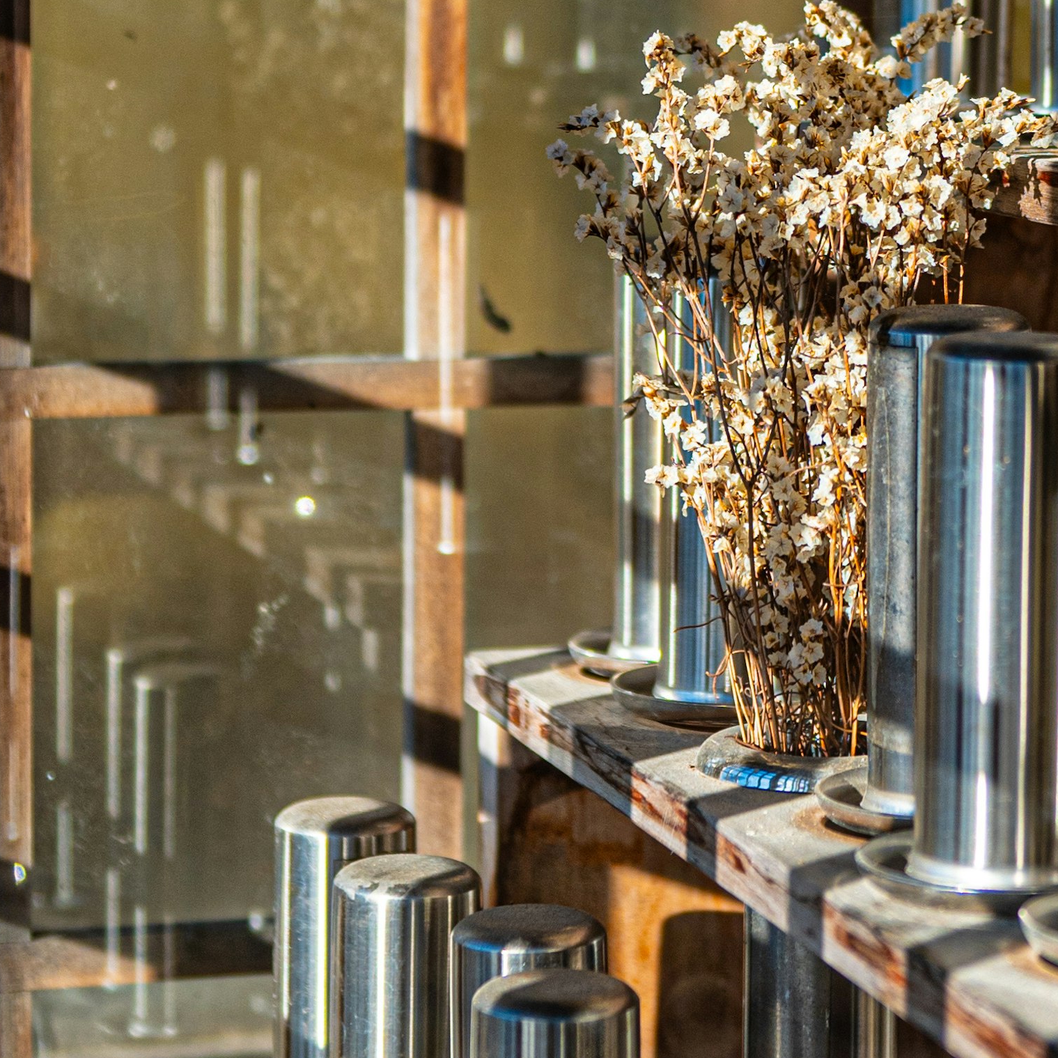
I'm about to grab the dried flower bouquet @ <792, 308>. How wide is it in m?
roughly 0.15m
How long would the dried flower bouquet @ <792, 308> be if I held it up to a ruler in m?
roughly 0.32m
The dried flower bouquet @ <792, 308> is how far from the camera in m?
roughly 2.04m
